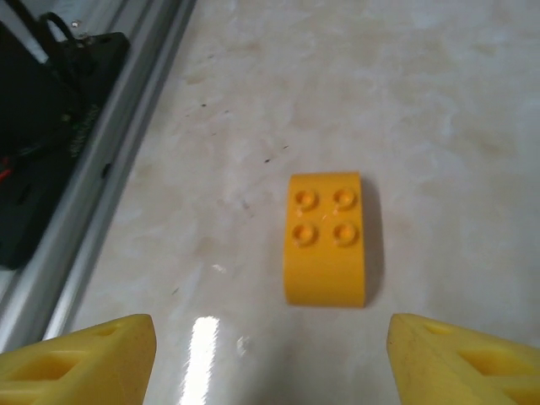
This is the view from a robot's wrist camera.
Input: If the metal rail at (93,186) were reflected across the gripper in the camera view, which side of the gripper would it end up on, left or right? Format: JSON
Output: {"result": "right"}
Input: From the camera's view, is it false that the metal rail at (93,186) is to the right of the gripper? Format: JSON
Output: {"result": "yes"}
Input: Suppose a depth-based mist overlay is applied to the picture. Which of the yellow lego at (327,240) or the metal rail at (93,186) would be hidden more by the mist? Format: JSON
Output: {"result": "the metal rail"}
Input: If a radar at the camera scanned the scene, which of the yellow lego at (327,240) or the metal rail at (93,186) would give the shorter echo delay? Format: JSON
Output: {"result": "the yellow lego"}
